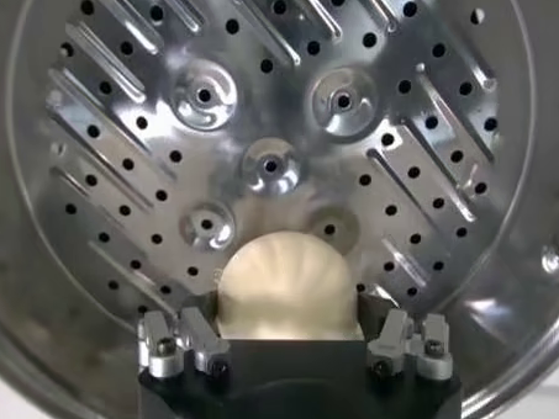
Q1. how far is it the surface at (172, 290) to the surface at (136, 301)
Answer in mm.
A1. 23 mm

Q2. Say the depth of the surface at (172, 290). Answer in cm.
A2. 25.9 cm

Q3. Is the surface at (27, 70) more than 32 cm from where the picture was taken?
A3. no

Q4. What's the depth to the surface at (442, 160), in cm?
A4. 22.0 cm

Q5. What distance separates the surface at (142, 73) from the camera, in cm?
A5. 19.8 cm

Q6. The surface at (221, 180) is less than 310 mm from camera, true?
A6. yes

